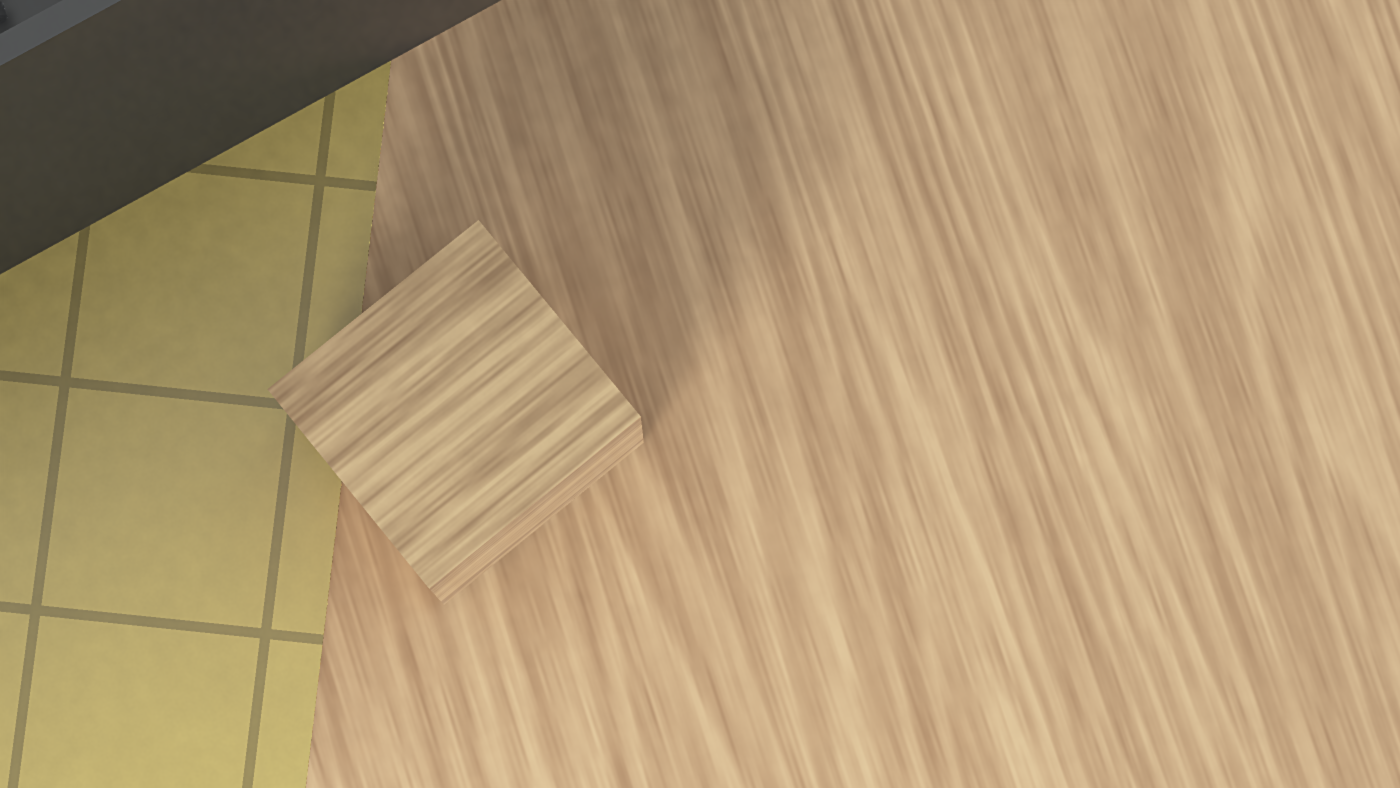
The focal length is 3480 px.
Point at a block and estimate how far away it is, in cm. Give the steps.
Pixel: (460, 412)
Edge pixels: (373, 304), (548, 519)
Size in the image = √((548 - 373)² + (519 - 304)²) = 277 px
Actual size ≈ 5.3 cm
Distance = focal length · actual size / size in the image = 3480 · 5.3 / 277 = 66.6 cm
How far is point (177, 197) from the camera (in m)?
0.676
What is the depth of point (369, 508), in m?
0.629
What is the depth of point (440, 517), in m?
0.629
